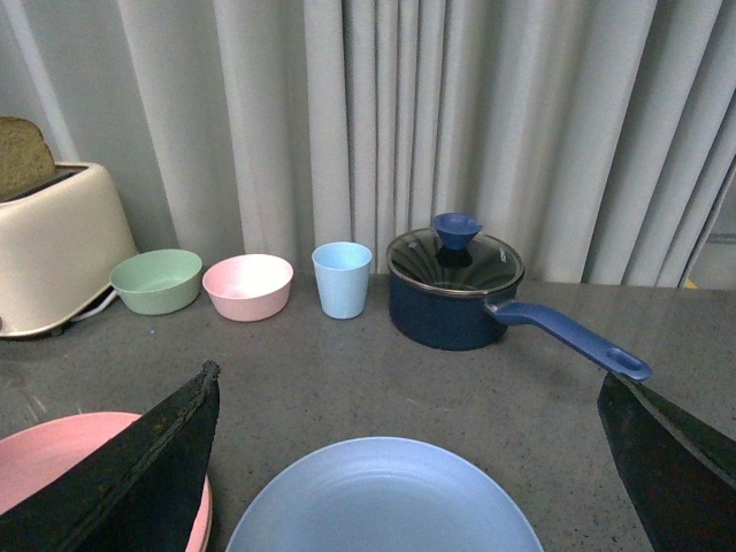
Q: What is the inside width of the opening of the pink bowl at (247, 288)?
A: 107 millimeters
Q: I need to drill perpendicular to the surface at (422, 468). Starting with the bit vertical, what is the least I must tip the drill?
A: 39 deg
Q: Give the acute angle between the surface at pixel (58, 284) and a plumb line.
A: 4 deg
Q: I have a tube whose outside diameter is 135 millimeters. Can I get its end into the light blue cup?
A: no
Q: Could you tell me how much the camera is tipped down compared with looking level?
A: 29 deg
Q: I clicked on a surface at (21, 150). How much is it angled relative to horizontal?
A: 85 deg
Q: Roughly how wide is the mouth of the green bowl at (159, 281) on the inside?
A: 109 millimeters
